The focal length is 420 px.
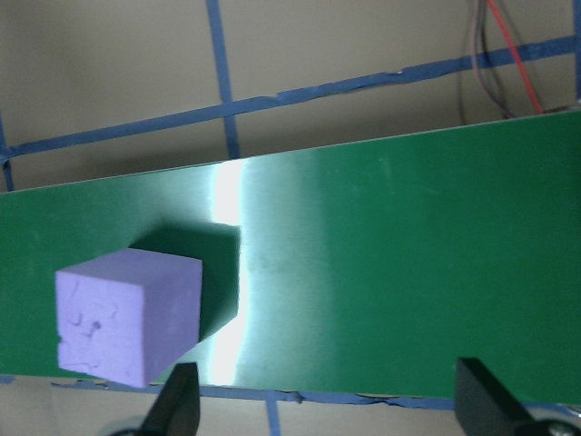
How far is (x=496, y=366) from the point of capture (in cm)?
22.7

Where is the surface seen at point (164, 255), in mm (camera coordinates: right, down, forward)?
(-85, 25, 276)

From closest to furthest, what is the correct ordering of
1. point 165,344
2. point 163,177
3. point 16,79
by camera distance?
point 165,344
point 163,177
point 16,79

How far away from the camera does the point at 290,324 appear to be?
261 mm

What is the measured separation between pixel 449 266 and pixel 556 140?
0.080 m

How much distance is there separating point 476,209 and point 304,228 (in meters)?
0.094

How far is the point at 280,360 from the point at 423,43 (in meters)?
0.225

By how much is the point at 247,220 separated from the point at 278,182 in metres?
0.032

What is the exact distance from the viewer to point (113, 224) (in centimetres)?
29.2

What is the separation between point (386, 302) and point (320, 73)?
0.165 meters

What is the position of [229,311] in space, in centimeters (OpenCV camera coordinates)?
(-4.2, 6.1, 27.3)

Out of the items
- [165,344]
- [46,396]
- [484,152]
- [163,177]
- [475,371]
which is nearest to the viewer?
[475,371]

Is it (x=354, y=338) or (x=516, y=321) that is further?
(x=354, y=338)

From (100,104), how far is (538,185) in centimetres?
33.5

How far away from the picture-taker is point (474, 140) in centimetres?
21.3

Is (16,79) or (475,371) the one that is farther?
(16,79)

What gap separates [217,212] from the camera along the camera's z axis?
26.5 centimetres

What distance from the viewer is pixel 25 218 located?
31.7 cm

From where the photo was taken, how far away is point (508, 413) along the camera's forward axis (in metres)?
0.110

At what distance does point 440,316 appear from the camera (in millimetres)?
232

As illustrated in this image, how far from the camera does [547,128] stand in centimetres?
20.2

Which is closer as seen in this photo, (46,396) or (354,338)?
(354,338)

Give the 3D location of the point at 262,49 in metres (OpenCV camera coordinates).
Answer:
(-0.023, -0.123, 0.307)
